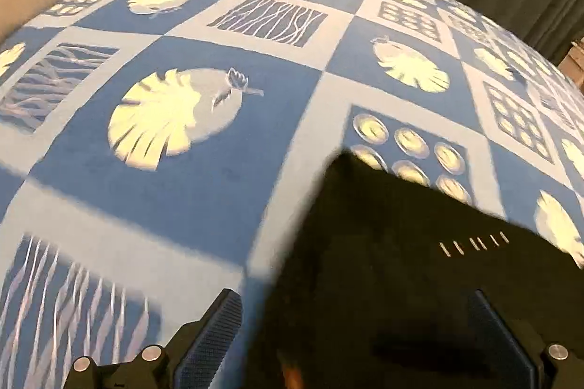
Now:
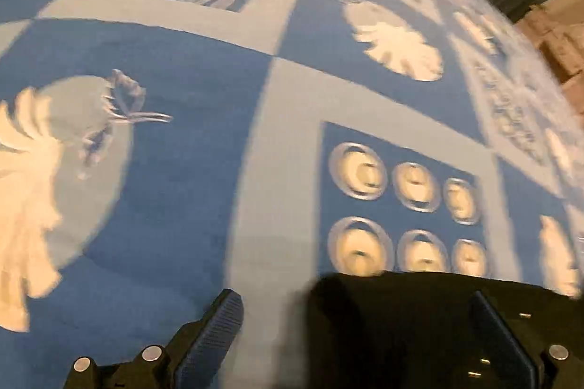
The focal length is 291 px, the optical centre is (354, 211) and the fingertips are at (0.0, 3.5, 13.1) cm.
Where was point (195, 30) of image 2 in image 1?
[274, 54]
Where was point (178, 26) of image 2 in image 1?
[264, 51]
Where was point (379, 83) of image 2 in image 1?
[393, 90]
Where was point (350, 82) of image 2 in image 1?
[372, 87]
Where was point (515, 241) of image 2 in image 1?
[503, 195]
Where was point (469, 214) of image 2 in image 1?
[456, 166]
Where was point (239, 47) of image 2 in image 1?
[301, 65]
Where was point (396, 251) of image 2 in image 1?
[390, 168]
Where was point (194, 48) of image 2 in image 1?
[274, 63]
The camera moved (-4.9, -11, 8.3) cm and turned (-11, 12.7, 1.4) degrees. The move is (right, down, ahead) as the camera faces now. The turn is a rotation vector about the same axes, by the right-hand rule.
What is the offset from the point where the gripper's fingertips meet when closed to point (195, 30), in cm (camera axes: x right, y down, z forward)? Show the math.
Match in image 1: (274, 54)
Lens distortion: large, but it has little effect on this depth
With the camera's turn undone = (274, 54) rotated by (11, -12.7, -1.4) degrees = (174, -47)
Shift in y = -47 - 30 = -77 px
Pixels from centre = -47 - 211 = -258 px
Depth = (focal length × move down - pixels from centre × move ahead) / shift = (291 × (-11) - (-258) × 8.3) / (-77) = (-3201 - (-2141.4)) / (-77) = -1059.6 / (-77) = 13.8 cm
Right of the camera ≈ -10.2 cm
Down from the camera ≈ -11.6 cm
Offset = (right, down, depth) - fingertips = (-10.2, -11.6, 13.8) - (0.0, 3.5, 13.1) = (-10.2, -15.1, 0.7) cm
Between the fingers? no
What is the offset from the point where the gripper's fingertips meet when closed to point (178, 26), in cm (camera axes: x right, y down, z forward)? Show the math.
Match in image 1: (264, 51)
Lens distortion: too large to triangulate
Depth by eye ≈ 14.1 cm
Right of the camera ≈ -12.1 cm
Down from the camera ≈ -12.7 cm
Offset = (right, down, depth) - fingertips = (-12.1, -12.7, 14.1) - (0.0, 3.5, 13.1) = (-12.1, -16.2, 1.0) cm
Between the fingers? no
